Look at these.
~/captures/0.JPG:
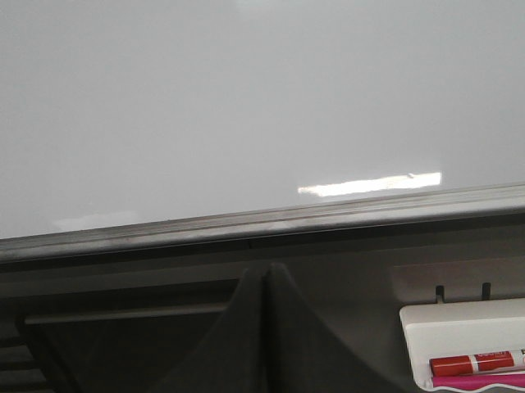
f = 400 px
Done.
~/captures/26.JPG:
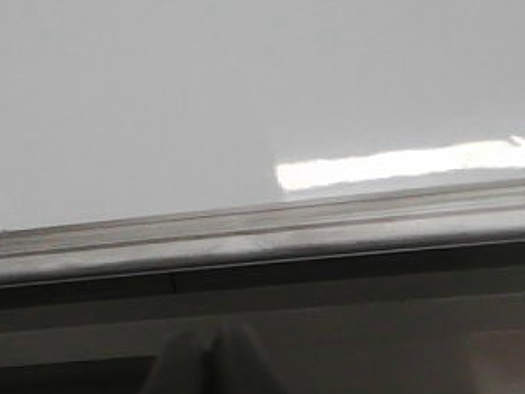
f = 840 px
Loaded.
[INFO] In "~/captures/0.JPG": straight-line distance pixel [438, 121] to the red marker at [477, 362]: 20.2 cm
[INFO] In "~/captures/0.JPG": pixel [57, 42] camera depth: 35.8 cm
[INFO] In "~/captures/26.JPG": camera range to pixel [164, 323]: 35.9 cm
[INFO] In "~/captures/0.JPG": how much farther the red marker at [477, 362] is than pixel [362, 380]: 27.1 cm
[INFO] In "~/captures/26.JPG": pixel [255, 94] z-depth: 31.4 cm
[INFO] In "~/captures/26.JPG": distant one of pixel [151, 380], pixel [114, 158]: Pixel [114, 158]
